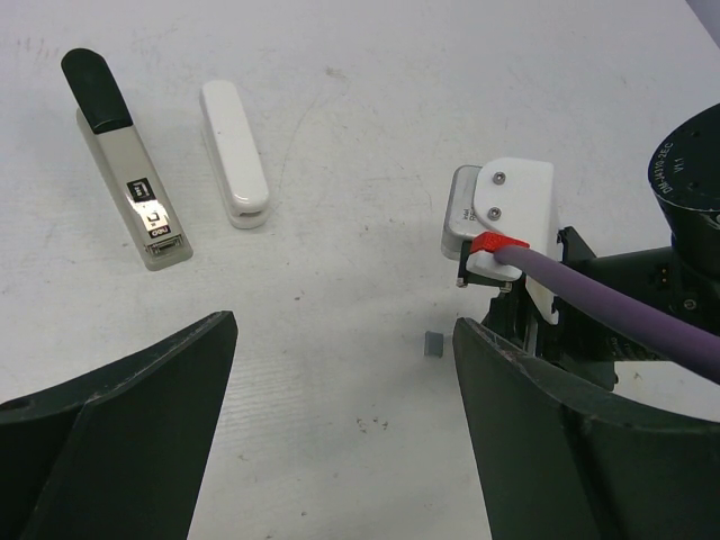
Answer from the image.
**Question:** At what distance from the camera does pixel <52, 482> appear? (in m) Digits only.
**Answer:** 0.06

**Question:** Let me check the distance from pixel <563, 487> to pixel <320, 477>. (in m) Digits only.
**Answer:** 0.24

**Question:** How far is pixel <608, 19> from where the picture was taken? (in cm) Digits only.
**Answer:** 61

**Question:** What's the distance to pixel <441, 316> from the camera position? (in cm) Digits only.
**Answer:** 35

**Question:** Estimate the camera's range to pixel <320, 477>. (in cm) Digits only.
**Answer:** 28

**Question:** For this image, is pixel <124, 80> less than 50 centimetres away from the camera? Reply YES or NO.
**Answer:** YES

